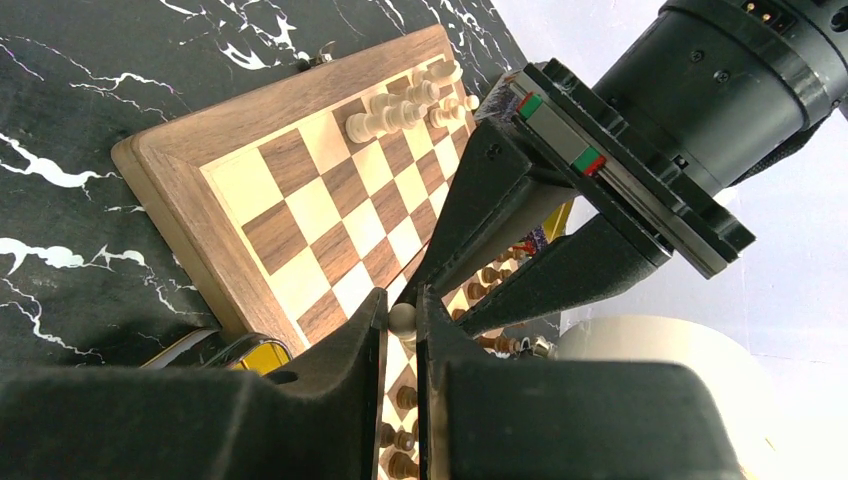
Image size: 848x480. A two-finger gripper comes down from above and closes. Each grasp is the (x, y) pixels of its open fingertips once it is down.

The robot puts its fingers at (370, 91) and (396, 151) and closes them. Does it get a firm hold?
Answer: Yes

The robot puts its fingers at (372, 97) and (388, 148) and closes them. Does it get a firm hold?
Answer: Yes

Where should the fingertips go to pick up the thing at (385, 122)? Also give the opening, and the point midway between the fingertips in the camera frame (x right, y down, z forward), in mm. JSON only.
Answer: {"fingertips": [[374, 88], [389, 155]], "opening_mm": 41, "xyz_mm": [-26, -75, 266]}

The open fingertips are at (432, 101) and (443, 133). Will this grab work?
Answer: Yes

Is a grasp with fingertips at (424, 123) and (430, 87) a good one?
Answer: No

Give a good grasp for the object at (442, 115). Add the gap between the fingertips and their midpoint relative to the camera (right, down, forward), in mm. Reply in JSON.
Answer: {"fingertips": [[434, 133], [443, 104]], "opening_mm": 32, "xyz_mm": [12, -102, 352]}

